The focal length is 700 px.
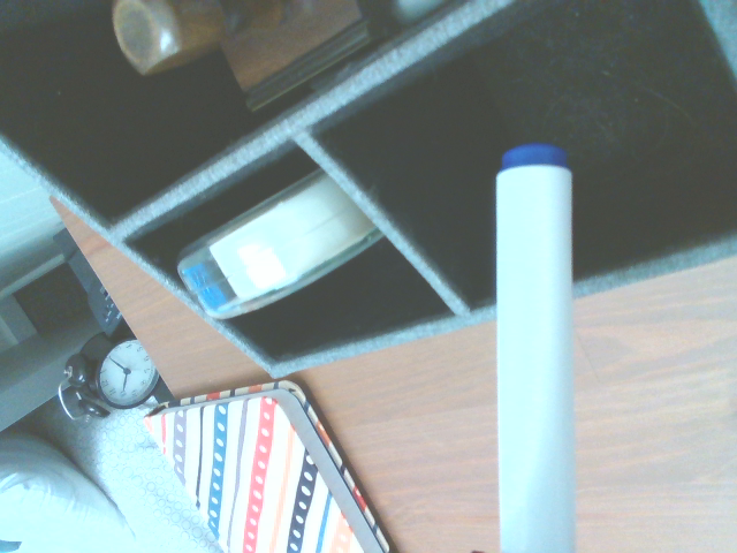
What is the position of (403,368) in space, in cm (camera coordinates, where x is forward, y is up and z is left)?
(32.2, -4.5, -1.6)

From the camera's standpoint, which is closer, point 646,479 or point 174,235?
point 174,235

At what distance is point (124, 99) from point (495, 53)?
0.12 m

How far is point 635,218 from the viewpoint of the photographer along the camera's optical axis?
0.20 meters

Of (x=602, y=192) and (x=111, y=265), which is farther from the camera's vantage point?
(x=111, y=265)

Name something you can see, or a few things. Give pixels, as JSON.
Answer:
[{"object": "marker", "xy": [537, 357]}]

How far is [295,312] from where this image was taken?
26.2 centimetres

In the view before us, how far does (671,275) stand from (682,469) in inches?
3.24

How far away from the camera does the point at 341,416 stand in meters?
0.36

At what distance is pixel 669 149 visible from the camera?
0.722ft

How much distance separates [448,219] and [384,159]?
29 millimetres

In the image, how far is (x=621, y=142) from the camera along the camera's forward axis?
0.23 m

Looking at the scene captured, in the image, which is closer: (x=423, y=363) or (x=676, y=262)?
(x=676, y=262)

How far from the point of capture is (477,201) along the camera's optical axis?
0.708 ft

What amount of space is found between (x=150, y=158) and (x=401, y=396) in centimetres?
16.5

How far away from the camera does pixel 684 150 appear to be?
0.22 m

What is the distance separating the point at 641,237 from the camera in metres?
0.18

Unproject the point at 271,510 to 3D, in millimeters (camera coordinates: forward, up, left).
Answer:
(395, -136, 56)
